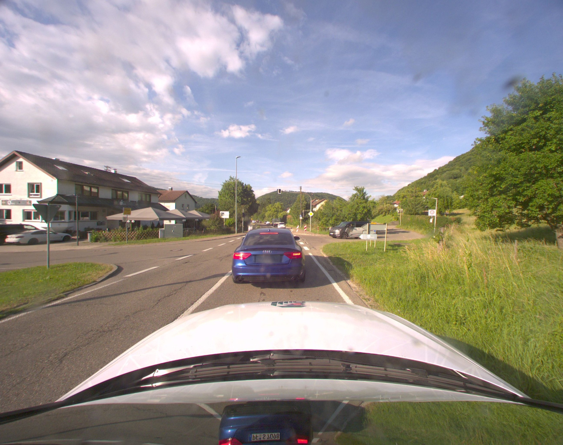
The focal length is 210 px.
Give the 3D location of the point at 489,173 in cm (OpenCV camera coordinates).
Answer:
(931, -215, 961)

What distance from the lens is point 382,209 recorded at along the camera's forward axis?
68412 mm

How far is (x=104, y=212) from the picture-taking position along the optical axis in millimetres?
30067

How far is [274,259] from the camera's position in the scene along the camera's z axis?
15.4 feet

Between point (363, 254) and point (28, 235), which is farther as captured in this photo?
point (28, 235)

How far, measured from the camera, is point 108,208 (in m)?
28.7

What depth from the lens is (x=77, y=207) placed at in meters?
26.6

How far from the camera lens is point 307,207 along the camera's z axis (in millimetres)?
54913

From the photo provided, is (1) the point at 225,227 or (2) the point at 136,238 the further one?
(1) the point at 225,227

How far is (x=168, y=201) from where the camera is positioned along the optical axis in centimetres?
4896

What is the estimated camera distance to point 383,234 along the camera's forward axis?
29264mm

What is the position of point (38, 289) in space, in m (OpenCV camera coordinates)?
(-6.49, 1.76, 5.54)

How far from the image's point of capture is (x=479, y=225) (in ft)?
35.0

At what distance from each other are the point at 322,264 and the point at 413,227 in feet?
122

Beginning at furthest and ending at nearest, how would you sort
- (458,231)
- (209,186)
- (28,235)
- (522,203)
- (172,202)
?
1. (172,202)
2. (209,186)
3. (28,235)
4. (458,231)
5. (522,203)

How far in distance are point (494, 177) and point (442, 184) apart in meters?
60.7

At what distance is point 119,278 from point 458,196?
51.7ft

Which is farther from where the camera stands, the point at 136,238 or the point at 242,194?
the point at 242,194

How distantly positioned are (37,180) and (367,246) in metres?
36.5

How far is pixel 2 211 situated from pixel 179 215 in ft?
66.8

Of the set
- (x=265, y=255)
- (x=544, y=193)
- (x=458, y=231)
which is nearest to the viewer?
(x=265, y=255)

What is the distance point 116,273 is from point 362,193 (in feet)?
88.7

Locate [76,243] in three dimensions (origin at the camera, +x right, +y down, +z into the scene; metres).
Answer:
(-21.09, 2.23, 21.32)
